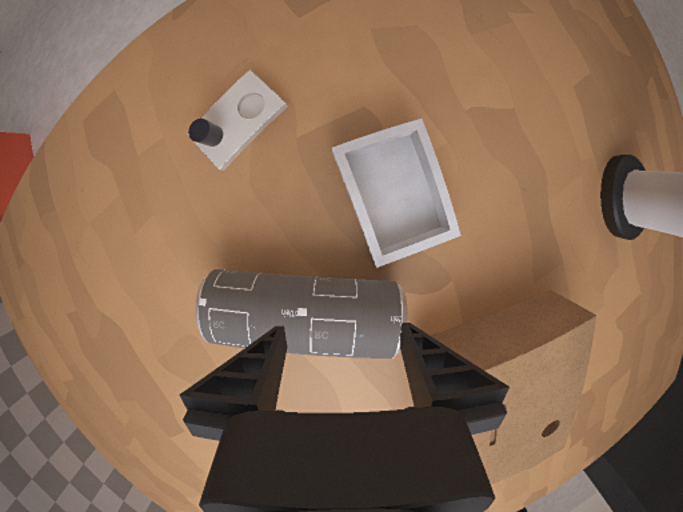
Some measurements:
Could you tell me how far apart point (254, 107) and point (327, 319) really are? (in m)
approx. 0.153 metres

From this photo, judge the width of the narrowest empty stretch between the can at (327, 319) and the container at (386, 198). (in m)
approx. 0.009 metres

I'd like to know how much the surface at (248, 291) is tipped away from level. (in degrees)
approx. 52 degrees

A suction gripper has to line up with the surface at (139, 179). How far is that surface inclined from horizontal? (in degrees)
approx. 0 degrees

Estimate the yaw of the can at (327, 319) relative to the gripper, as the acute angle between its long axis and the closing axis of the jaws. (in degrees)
approx. 5 degrees

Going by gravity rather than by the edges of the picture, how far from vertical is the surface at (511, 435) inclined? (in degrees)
approx. 90 degrees

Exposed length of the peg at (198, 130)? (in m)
approx. 0.023 metres

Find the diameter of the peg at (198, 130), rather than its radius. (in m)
approx. 0.016 metres

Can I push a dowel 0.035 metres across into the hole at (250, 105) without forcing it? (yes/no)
no

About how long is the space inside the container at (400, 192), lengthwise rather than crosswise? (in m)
approx. 0.069 metres

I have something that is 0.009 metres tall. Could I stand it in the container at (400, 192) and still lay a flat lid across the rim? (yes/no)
yes

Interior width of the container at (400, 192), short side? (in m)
approx. 0.049 metres

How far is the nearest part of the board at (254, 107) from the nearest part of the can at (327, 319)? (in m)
approx. 0.070 metres

